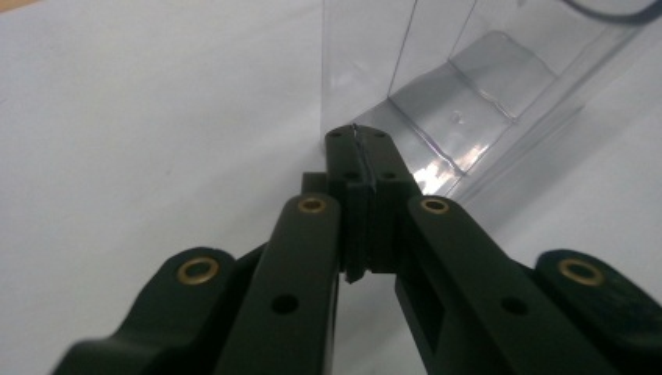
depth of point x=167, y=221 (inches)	5.1
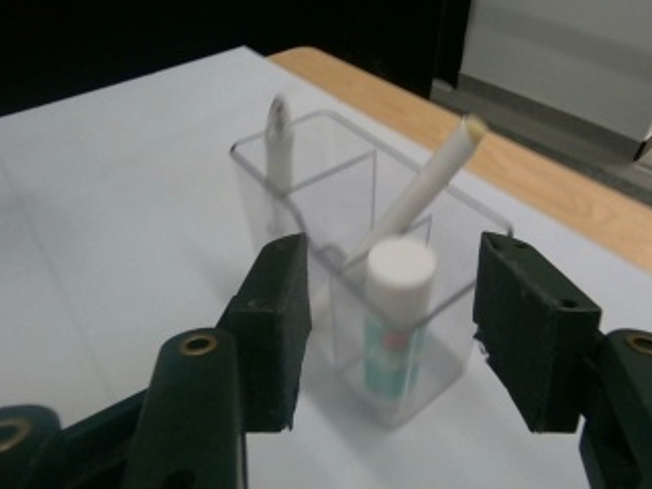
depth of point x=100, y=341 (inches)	10.5
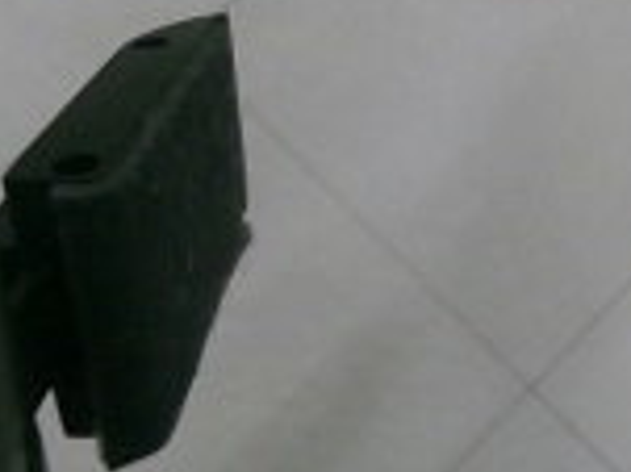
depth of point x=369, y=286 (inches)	6.2
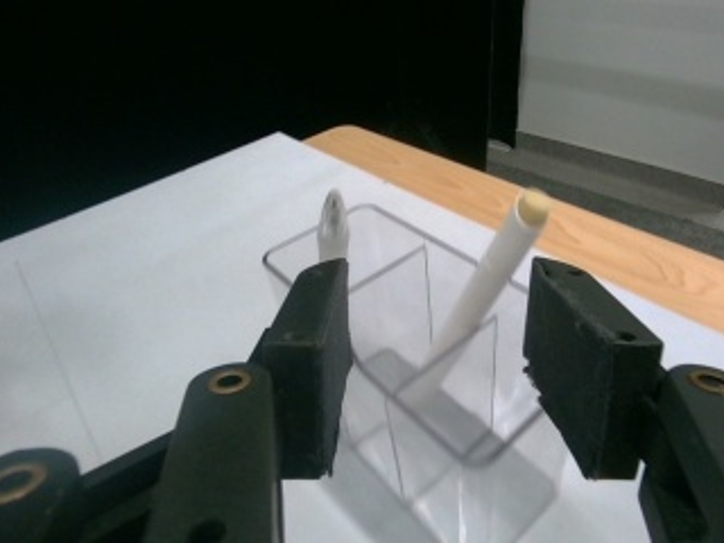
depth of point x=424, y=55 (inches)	53.1
